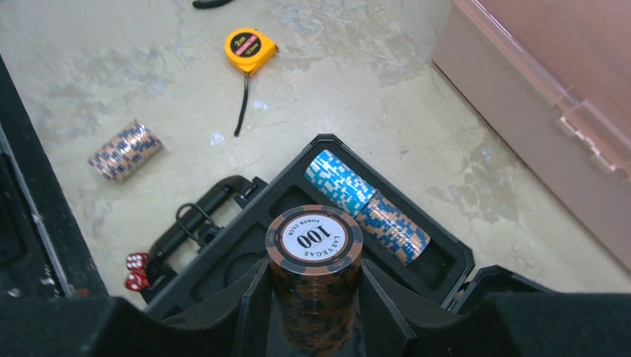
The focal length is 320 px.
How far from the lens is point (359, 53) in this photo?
448mm

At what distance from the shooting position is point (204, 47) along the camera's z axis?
0.436 m

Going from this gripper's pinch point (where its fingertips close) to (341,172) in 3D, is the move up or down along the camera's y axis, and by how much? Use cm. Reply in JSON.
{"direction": "up", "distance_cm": 4.6}

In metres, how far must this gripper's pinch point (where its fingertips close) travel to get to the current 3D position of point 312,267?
0.027

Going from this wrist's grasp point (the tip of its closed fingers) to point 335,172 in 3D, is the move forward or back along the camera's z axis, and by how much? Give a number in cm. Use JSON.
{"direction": "forward", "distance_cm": 17.5}

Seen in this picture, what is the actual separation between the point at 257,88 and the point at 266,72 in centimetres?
2.8

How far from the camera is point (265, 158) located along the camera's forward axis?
15.50 inches

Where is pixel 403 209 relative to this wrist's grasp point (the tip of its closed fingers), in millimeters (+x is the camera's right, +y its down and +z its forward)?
(87, -9, 184)

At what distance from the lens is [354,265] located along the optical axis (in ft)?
0.406

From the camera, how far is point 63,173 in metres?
0.374

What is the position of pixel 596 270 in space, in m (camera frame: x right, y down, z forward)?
(0.324, 0.104, 0.376)

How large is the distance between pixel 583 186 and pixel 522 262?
0.105 meters

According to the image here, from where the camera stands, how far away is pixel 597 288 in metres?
0.370

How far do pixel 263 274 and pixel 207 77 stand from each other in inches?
14.74

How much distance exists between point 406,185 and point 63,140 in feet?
1.375

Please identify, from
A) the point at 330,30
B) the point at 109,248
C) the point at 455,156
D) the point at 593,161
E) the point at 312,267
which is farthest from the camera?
the point at 330,30

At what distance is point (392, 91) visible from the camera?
43.3cm

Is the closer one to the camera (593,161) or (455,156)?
(593,161)

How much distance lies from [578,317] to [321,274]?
0.091 m

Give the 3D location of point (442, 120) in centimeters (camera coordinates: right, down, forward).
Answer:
(16.0, -8.1, 42.4)

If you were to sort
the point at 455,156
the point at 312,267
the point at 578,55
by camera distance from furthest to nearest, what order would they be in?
the point at 455,156 > the point at 578,55 > the point at 312,267

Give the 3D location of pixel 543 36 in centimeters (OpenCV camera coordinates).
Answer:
(20.6, -13.5, 29.5)

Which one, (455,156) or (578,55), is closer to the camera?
(578,55)

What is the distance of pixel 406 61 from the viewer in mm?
449

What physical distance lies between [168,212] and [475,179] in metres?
0.370

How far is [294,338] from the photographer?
0.143 meters
